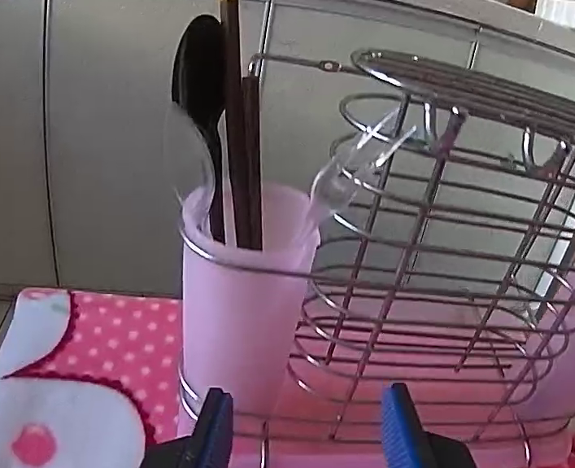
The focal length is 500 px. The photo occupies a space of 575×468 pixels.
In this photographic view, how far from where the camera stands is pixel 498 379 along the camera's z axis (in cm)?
32.3

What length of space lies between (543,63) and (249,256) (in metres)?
0.950

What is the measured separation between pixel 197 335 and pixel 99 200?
0.789 meters

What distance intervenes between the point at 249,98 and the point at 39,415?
243mm

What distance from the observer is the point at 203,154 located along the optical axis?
219 millimetres

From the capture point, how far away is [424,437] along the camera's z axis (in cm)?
9.4

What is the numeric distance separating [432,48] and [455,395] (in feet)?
2.414

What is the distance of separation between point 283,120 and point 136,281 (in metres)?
0.465

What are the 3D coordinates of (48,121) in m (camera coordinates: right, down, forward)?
(-0.446, -0.215, 0.846)

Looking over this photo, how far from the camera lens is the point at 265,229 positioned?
0.227 metres

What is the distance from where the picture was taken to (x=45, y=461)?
26.1 cm

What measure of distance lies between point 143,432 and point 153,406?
0.076 ft

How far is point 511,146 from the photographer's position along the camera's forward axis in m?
0.984

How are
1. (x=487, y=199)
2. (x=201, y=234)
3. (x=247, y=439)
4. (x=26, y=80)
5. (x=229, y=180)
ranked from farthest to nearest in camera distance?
(x=487, y=199) → (x=26, y=80) → (x=247, y=439) → (x=229, y=180) → (x=201, y=234)

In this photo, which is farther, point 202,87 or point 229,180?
point 229,180

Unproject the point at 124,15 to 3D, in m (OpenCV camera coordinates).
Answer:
(-0.279, -0.378, 0.772)

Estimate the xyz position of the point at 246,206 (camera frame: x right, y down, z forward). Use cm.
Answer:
(-1.9, -1.3, 22.9)

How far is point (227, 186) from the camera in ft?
0.759

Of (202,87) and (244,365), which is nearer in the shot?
(202,87)

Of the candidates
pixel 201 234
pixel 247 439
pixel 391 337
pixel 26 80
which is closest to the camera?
pixel 201 234

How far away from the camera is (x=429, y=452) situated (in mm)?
88

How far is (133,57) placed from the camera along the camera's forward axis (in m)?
0.814

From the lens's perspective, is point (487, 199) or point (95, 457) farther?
point (487, 199)
